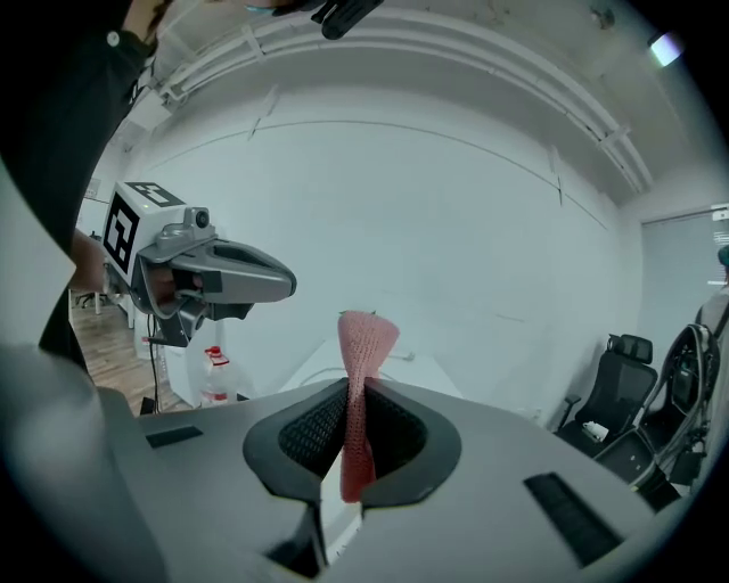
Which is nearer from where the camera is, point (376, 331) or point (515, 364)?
point (376, 331)

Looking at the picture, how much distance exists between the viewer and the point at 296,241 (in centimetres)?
94.7

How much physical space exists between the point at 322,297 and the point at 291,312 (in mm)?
218

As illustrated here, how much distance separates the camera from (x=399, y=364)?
2.496 ft

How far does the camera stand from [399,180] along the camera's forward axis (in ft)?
2.906

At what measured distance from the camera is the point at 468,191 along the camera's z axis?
859 mm

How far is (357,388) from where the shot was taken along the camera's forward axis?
0.099 metres

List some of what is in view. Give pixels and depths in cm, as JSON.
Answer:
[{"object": "twisted strip", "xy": [363, 343], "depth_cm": 11.7}]

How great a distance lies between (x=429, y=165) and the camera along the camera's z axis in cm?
86.6

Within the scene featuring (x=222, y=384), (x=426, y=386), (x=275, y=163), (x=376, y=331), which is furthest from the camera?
(x=275, y=163)

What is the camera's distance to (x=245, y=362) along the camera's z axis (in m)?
1.015

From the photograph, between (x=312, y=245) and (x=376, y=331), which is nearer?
(x=376, y=331)

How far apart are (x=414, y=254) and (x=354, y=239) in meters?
0.334

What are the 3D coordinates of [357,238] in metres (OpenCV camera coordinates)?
(-0.033, -0.303, 0.924)

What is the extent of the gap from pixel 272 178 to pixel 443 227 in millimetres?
1109

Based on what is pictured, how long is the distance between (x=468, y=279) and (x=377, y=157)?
2.960 feet

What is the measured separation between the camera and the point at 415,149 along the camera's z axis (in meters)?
0.864

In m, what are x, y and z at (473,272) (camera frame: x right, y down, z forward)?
(0.631, -0.119, 0.888)
